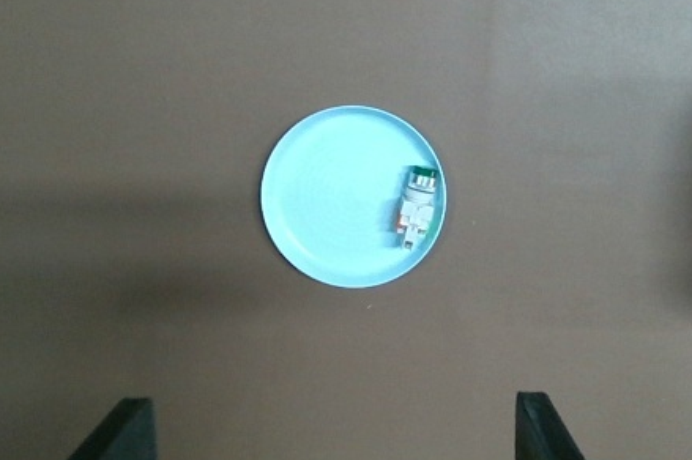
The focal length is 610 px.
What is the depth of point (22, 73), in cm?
62.0
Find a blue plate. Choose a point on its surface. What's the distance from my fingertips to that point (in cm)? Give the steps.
Where the fingertips would meet: pixel (339, 409), depth ≈ 16.4 cm
Blue plate: pixel (327, 207), depth ≈ 62.7 cm
Ahead = object depth - fingertip depth = 62.7 - 16.4 = 46.3 cm
Right of the fingertips ≈ -4.1 cm
Down from the fingertips ≈ -3.3 cm
Straight-line distance = √(ahead² + right² + down²) = √(46.3² + (-4.1)² + (-3.3)²) = 46.6 cm
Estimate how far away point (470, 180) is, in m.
0.622
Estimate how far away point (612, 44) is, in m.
0.596
